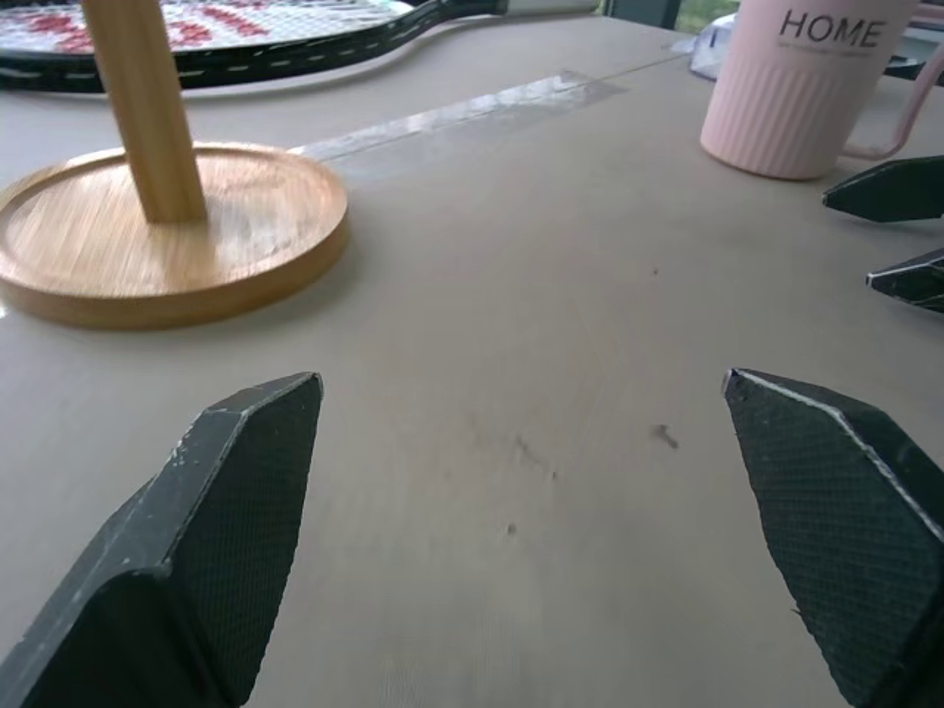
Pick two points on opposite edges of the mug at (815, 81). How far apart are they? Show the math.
True size ~ 7.1 cm
Edge pixels: (727, 54), (869, 98)
Apparent size = sqrt((869 - 727)**2 + (98 - 54)**2) = 149 px
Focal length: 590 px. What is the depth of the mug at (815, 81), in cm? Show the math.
Distance = focal length * true size / apparent size = 590 * 7.1 / 149 = 28.1 cm
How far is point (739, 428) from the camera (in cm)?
9.3
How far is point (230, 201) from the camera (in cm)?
22.6
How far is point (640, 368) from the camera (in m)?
0.182
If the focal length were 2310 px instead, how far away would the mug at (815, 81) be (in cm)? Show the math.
Distance = focal length * true size / apparent size = 2310 * 7.1 / 149 = 110.1 cm
